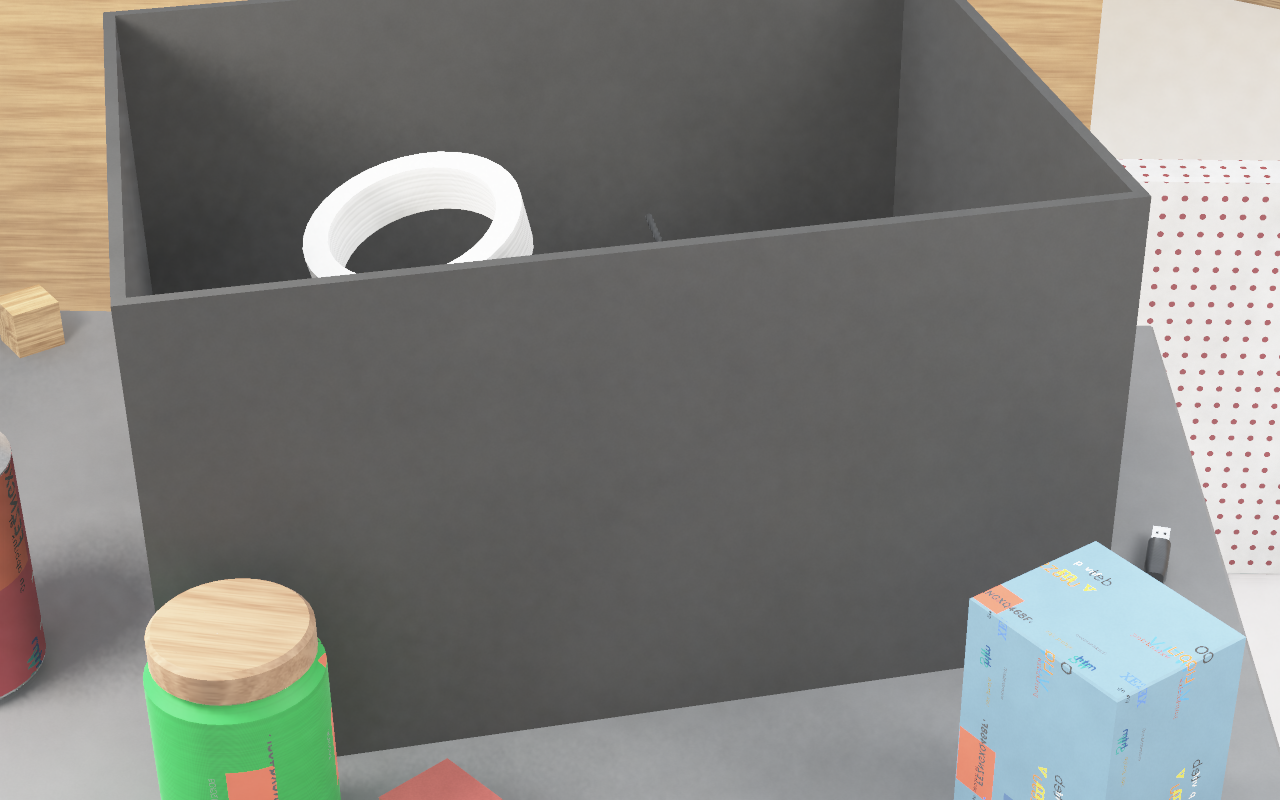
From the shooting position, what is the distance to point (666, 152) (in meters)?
1.166

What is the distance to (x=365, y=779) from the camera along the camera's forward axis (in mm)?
931

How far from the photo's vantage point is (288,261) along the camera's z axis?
3.778ft

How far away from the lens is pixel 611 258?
33.60 inches

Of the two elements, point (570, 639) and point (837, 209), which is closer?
point (570, 639)

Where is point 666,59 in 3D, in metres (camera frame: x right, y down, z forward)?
(0.013, -0.171, 1.140)

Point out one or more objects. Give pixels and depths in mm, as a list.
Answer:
- plug (1158, 554): 1044 mm
- jar (240, 696): 822 mm

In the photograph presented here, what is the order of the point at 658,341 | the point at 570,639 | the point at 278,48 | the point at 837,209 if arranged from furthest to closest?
the point at 837,209 > the point at 278,48 > the point at 570,639 > the point at 658,341

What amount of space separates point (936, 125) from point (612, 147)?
0.164m

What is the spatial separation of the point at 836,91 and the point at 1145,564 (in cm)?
29.7

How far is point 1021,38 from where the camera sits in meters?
1.534

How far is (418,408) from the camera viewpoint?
2.849 feet

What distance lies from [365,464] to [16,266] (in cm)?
86.8

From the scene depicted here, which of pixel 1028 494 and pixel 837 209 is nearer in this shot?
pixel 1028 494

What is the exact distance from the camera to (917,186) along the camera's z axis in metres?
1.165

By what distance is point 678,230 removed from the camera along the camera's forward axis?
46.84 inches

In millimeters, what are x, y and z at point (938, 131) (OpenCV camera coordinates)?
(147, -132, 1121)

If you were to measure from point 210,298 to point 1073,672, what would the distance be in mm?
336
